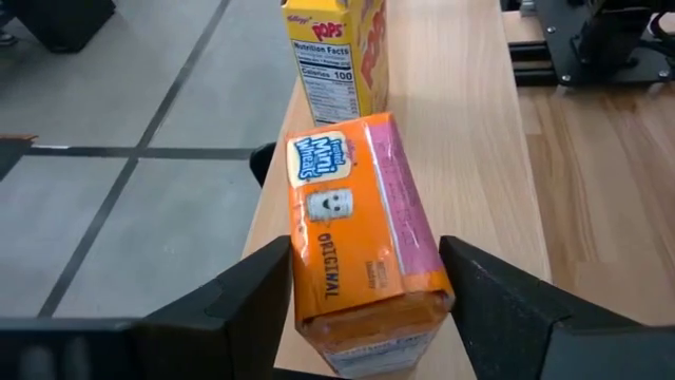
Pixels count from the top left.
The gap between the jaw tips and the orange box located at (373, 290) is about 25 millimetres.
